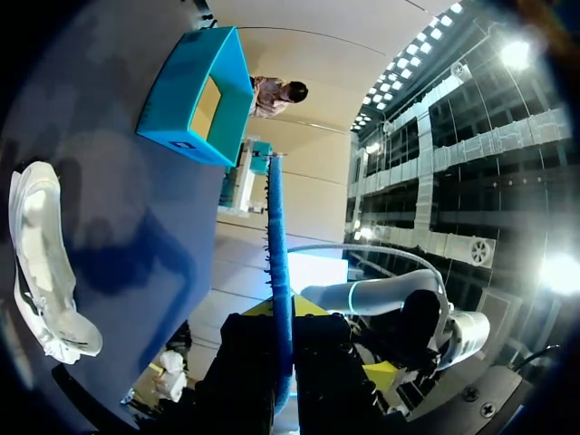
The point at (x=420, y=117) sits 3.70 m from the camera.
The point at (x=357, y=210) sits 6.45 m from the camera.
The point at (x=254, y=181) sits 2.23 m from the camera.
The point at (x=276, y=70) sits 1.67 m from the camera.
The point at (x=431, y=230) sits 3.63 m from the camera.
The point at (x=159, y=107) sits 0.26 m from the camera.
